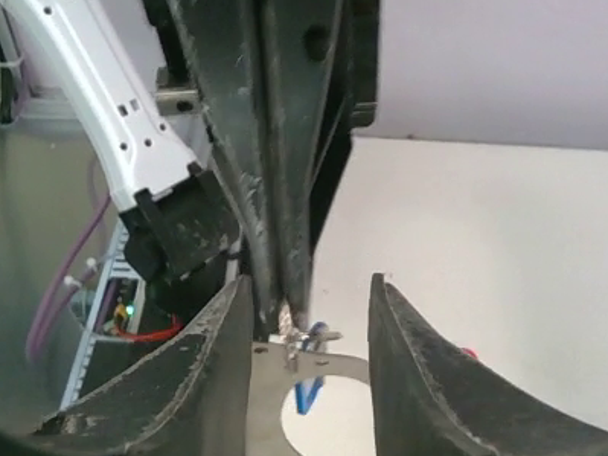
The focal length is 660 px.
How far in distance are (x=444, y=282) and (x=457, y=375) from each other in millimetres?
568

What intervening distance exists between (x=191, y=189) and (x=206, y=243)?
0.141 feet

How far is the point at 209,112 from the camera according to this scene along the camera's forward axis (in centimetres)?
18.0

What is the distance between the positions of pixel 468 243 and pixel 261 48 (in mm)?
543

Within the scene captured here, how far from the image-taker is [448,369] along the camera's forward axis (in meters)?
0.095

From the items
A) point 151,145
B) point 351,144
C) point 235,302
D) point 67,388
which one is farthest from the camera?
point 67,388

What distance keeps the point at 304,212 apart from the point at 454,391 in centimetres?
10.2

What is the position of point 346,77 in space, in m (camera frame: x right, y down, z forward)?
(0.014, -0.048, 0.211)

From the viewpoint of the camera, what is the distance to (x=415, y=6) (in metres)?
0.734

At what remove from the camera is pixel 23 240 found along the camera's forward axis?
26.08 inches

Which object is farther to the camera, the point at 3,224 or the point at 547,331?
the point at 3,224

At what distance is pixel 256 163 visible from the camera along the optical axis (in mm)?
180

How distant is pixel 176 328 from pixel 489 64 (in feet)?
1.588

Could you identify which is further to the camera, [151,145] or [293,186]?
[151,145]

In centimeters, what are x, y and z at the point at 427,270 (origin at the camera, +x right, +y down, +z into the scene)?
(12.4, 4.2, 65.7)

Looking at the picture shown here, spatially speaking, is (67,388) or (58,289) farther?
(58,289)

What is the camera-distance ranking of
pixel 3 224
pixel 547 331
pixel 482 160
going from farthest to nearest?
pixel 482 160 → pixel 3 224 → pixel 547 331

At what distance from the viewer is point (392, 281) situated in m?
0.646

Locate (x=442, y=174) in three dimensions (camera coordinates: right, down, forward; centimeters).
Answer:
(16.0, -6.2, 75.3)

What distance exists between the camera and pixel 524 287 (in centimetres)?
64.6

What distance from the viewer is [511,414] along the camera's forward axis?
7.9cm

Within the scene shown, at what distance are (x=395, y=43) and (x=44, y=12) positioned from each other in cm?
42.7

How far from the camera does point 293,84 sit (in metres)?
0.176
